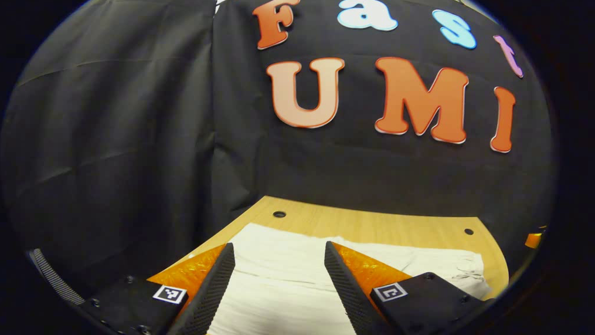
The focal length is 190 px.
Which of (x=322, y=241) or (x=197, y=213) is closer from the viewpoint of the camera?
(x=322, y=241)

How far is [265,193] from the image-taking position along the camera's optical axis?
93.7cm

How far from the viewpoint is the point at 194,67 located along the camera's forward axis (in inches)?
24.52

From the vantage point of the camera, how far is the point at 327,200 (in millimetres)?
816

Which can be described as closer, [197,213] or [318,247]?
[318,247]

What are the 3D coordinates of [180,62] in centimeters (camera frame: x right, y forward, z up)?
(-48.6, 55.9, 51.5)

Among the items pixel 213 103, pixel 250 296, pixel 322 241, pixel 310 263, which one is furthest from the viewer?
pixel 213 103

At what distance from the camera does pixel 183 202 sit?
72.4 centimetres

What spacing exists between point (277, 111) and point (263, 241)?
0.57 m

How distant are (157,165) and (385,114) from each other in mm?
885

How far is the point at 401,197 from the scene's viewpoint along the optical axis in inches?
27.11

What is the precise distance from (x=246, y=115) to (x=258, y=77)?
212mm

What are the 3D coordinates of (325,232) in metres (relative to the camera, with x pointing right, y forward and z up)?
(0.104, 0.636, -0.265)

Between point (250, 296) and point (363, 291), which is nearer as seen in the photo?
point (363, 291)

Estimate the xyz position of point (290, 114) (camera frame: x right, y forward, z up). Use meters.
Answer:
(-0.025, 0.720, 0.243)

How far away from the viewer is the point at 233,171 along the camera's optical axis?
0.84m

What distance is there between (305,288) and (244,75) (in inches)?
36.54

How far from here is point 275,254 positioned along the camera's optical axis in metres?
0.50

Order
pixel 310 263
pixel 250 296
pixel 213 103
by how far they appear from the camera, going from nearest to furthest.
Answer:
pixel 250 296
pixel 310 263
pixel 213 103

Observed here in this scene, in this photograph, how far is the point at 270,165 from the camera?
87.0cm

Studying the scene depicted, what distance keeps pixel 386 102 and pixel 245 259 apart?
71.6cm

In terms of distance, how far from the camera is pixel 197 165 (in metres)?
0.75

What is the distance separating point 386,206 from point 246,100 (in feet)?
2.68
